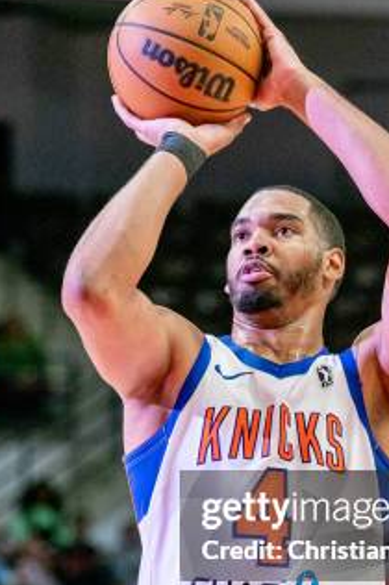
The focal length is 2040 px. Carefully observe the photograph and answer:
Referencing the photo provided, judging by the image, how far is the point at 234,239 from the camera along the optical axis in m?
3.86

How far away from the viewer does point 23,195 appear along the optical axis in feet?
64.8

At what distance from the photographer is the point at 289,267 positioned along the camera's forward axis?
382 centimetres

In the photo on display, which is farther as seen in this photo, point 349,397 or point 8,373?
point 8,373

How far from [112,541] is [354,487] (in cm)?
1212

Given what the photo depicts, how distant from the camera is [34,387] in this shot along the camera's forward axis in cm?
1634

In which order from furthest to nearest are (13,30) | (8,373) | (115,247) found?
(13,30)
(8,373)
(115,247)

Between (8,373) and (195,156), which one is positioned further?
(8,373)

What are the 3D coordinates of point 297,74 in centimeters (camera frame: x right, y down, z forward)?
(20, -43, 401)

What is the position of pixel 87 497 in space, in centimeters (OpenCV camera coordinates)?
(-85, 163, 1632)

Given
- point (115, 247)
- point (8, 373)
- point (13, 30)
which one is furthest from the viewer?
point (13, 30)

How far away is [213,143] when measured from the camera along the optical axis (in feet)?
12.9

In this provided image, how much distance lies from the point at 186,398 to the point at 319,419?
251 mm

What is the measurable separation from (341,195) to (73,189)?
2663mm

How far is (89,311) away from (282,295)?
0.42 m

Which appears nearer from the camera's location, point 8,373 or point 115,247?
point 115,247

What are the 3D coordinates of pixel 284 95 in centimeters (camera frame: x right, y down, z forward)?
(18, -39, 405)

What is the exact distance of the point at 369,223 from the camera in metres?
18.8

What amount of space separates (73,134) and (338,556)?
1702cm

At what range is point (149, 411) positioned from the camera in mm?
3808

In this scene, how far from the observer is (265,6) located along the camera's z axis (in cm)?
1489

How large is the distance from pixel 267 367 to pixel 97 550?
10.1 metres

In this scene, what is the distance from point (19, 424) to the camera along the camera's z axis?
53.5 feet
